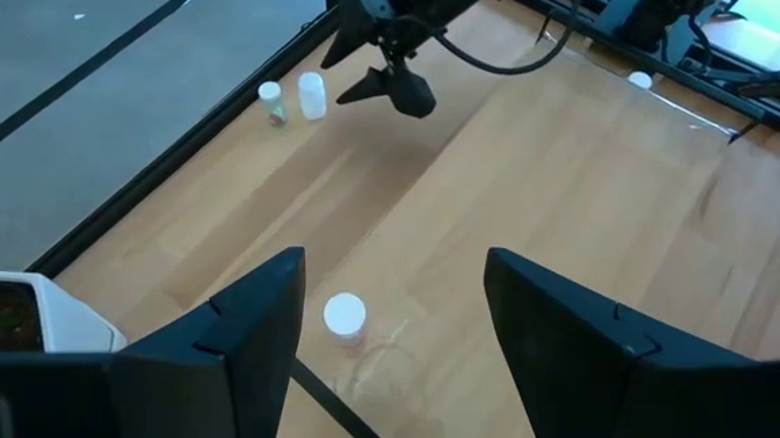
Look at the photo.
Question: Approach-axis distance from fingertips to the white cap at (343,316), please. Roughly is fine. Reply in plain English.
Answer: Ignoring sideways offset, the white cap at (343,316) is ahead of the fingertips along the gripper's pointing direction by 14 cm.

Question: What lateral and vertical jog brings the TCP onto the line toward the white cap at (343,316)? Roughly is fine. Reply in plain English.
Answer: Getting the TCP in line with the white cap at (343,316) takes 2 cm left and 11 cm down.

